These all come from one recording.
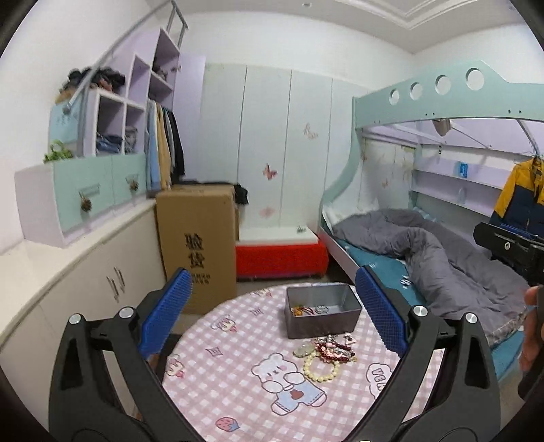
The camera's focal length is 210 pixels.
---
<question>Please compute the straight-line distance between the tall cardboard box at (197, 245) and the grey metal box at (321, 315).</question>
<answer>94.4 cm</answer>
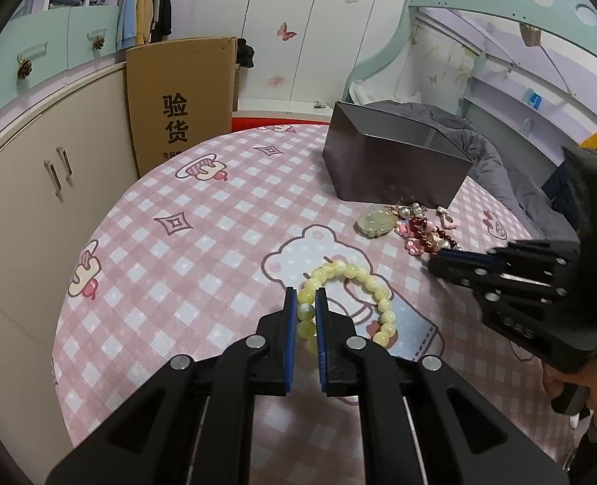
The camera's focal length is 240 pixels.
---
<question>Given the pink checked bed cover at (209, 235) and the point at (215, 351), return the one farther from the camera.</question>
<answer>The pink checked bed cover at (209, 235)</answer>
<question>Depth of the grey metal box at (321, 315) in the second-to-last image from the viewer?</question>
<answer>34.2 cm</answer>
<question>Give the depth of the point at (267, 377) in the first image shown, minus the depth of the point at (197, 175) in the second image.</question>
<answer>5.1 cm</answer>
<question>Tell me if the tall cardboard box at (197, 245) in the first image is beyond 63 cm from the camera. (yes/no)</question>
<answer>Yes</answer>
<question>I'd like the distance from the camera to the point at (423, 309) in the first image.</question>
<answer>6.2 cm</answer>
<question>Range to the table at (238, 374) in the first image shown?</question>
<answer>26.6 cm</answer>
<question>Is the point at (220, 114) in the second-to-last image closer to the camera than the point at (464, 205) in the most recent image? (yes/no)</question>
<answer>No</answer>
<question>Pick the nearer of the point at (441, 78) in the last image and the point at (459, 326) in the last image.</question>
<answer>The point at (459, 326) in the last image</answer>
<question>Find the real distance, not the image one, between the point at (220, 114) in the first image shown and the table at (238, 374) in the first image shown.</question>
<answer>175.8 cm</answer>
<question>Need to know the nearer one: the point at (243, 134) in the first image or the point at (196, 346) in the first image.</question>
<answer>The point at (196, 346) in the first image</answer>
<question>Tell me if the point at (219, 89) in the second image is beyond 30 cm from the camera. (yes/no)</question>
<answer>Yes</answer>
